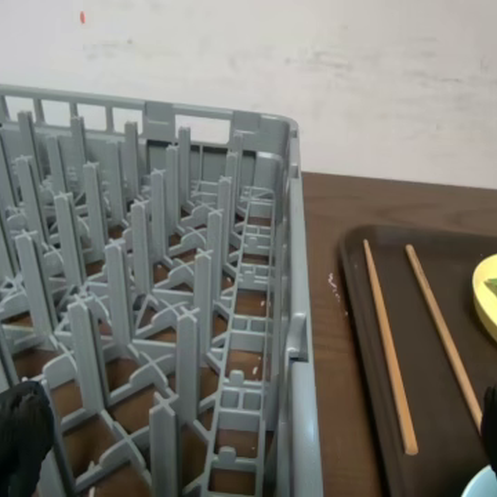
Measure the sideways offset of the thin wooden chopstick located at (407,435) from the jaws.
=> Something like 8.9 centimetres right.
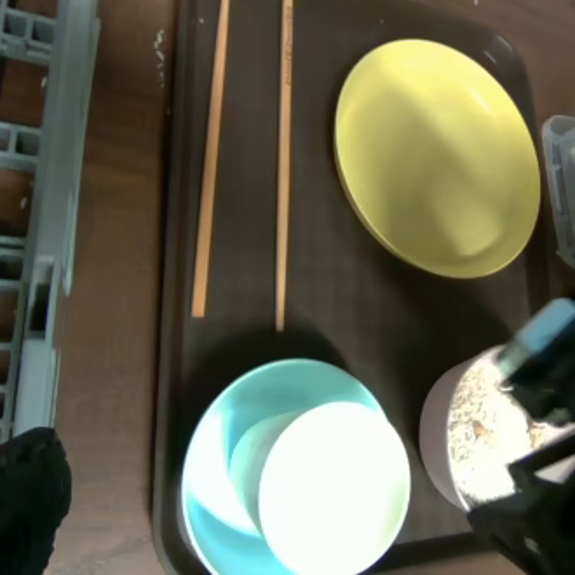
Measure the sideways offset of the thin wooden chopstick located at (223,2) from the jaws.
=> Something like 7.5 centimetres left.
